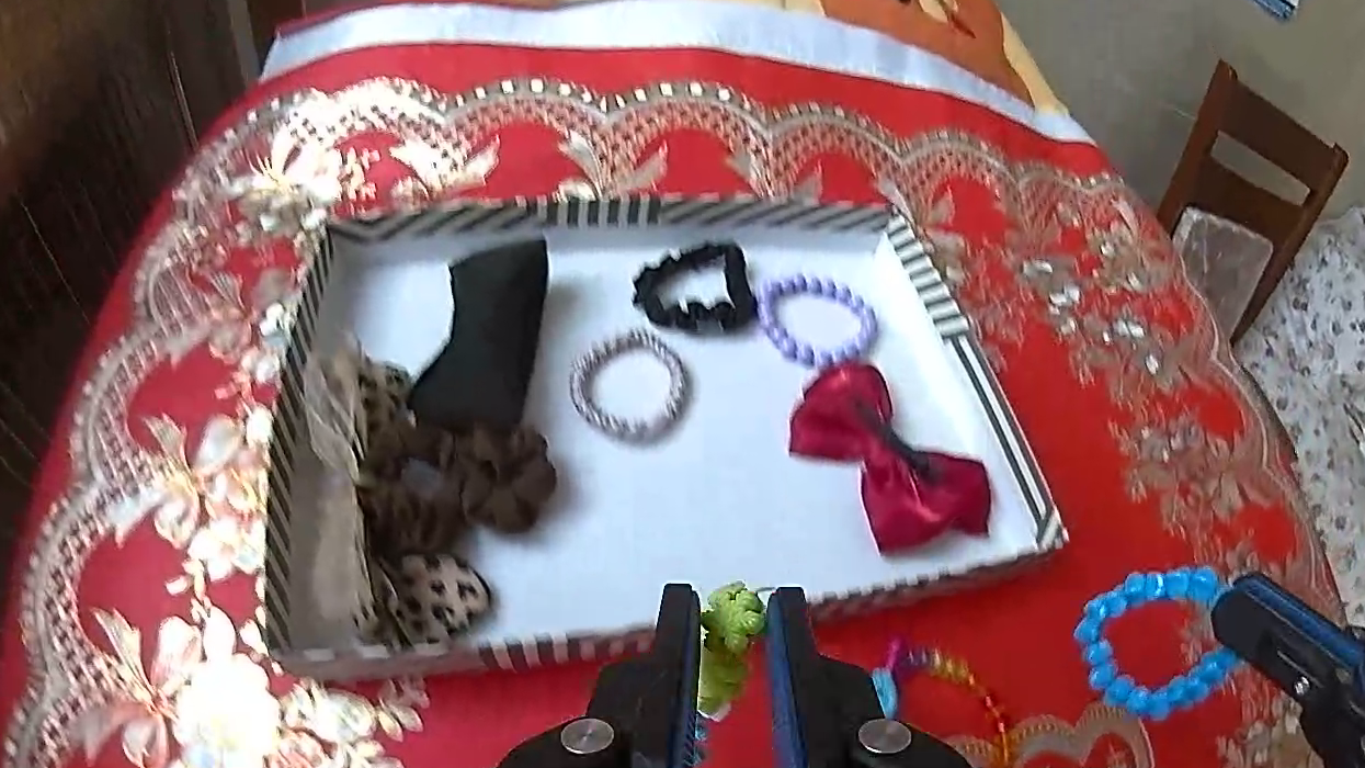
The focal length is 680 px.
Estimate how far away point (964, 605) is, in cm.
28.9
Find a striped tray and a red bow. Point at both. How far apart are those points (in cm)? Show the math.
Striped tray: pixel (709, 506), depth ≈ 28.8 cm
Red bow: pixel (916, 496), depth ≈ 29.0 cm
Offset across the image ≈ 9.1 cm
Depth offset = 29.0 - 28.8 = 0.2 cm
Straight-line distance = √(offset across the image² + depth offset²) = √(9.1² + 0.2²) = 9.1 cm
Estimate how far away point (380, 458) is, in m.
0.241
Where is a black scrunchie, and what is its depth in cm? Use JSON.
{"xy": [703, 317], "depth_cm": 33.2}
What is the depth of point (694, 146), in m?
0.405
